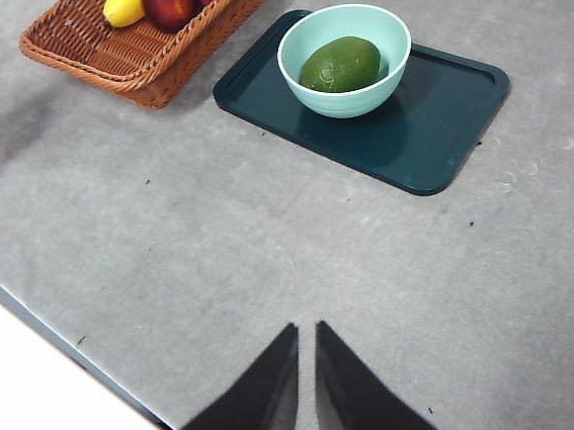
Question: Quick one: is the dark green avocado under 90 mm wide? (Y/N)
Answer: Y

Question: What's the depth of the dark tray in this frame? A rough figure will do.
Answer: 423 mm

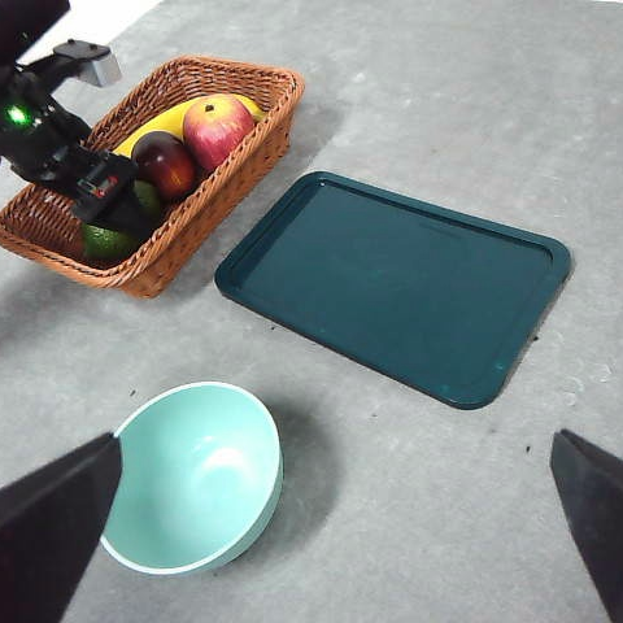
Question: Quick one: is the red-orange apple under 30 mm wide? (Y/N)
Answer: N

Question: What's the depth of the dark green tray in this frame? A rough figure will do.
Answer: 475 mm

